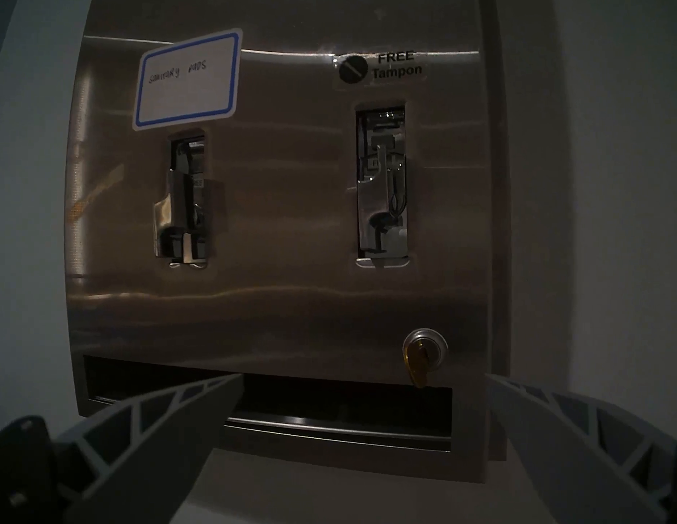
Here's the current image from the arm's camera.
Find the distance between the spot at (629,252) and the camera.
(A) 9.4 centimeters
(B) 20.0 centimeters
(B)
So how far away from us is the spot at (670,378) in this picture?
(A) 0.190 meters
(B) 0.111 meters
(A)
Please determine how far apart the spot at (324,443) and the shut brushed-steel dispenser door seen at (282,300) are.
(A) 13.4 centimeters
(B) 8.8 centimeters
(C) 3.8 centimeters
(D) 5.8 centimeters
(B)
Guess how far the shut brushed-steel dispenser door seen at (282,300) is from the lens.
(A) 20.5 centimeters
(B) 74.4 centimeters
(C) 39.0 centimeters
(A)
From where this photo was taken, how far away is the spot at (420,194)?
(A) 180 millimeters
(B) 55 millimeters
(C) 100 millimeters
(A)
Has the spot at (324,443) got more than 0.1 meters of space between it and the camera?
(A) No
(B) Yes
(B)
